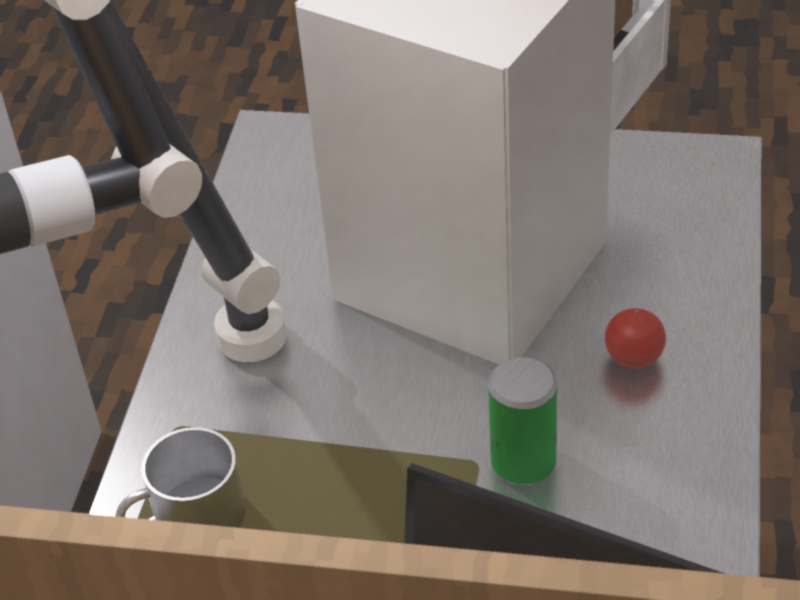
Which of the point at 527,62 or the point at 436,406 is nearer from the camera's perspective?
the point at 527,62

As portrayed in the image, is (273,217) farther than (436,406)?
Yes

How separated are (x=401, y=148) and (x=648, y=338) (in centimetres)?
32.7

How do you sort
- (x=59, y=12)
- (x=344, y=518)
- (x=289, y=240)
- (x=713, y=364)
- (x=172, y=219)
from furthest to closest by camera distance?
(x=172, y=219) → (x=289, y=240) → (x=713, y=364) → (x=344, y=518) → (x=59, y=12)

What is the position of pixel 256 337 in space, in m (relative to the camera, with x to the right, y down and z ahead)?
(-0.153, 0.040, 1.700)

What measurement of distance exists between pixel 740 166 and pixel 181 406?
2.383ft

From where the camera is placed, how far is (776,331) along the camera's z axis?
2646mm

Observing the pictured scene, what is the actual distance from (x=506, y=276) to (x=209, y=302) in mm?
376

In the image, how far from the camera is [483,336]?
5.514ft

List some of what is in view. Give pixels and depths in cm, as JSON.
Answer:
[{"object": "mug", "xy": [191, 475], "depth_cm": 160.1}]

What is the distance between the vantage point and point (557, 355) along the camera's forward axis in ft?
5.58

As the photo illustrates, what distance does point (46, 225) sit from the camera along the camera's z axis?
1.37 m

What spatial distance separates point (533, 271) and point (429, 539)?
0.37 meters

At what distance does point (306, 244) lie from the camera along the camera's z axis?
6.075ft

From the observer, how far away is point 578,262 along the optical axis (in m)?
1.76

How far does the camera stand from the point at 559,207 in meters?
1.65

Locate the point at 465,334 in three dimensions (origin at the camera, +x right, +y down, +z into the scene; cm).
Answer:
(7.0, 3.7, 169.5)

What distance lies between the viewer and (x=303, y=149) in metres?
1.98
